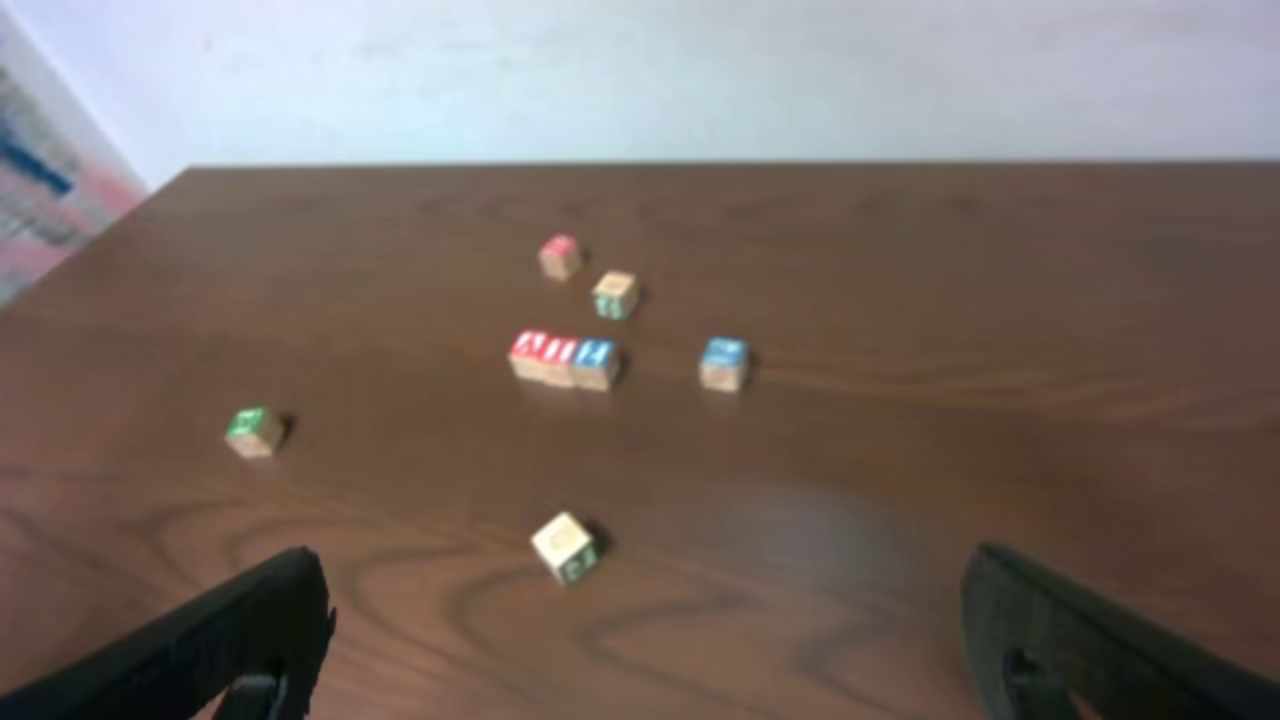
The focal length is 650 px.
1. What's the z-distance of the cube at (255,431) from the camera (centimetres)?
Its depth is about 55.5 centimetres.
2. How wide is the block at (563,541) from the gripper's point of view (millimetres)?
Close to 33 millimetres.
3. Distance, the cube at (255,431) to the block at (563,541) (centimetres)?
Straight line: 31.0 centimetres.
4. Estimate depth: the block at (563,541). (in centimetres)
43.3 centimetres.
